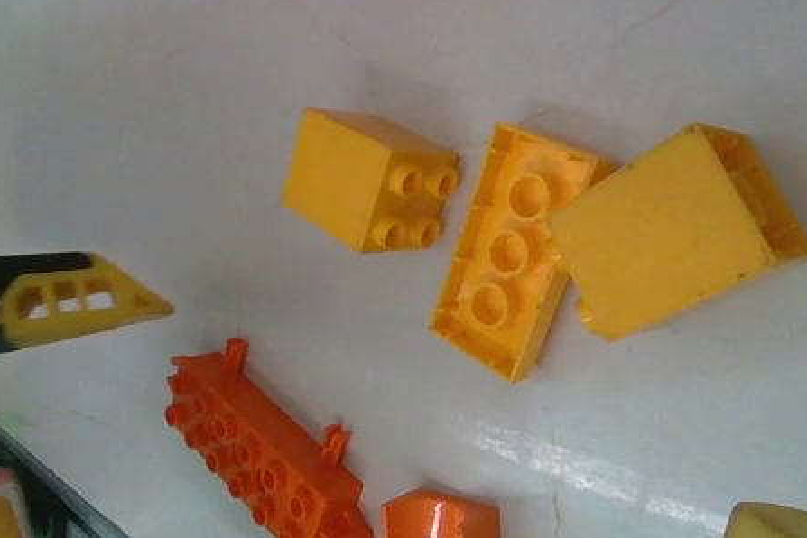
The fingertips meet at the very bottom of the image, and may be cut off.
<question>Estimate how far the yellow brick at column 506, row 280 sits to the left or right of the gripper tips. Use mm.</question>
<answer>right: 38</answer>
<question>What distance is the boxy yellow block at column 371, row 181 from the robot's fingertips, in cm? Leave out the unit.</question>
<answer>12.0</answer>
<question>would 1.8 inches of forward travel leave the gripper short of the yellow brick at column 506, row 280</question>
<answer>Yes</answer>
